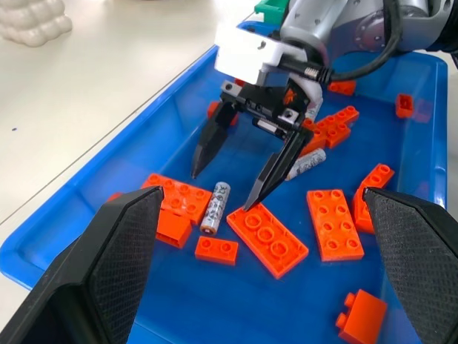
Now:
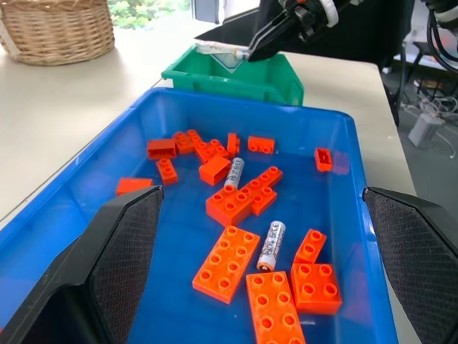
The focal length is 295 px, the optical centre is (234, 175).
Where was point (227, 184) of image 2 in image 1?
[306, 117]
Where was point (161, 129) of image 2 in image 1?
hidden
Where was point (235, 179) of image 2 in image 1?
[313, 113]
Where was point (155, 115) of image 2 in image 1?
hidden
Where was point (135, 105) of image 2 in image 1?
hidden
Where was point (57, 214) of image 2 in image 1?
[166, 118]
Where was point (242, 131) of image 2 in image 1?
hidden
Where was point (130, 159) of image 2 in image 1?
[220, 85]
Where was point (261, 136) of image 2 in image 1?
hidden
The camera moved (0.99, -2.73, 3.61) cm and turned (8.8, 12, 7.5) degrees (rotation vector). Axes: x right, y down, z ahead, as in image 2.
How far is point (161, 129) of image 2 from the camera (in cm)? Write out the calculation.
Same point in image 1: hidden, so can't triangulate
Estimated depth ~ 34.9 cm
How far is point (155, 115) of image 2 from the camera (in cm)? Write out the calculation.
Same point in image 1: hidden, so can't triangulate
Estimated depth ~ 33.5 cm
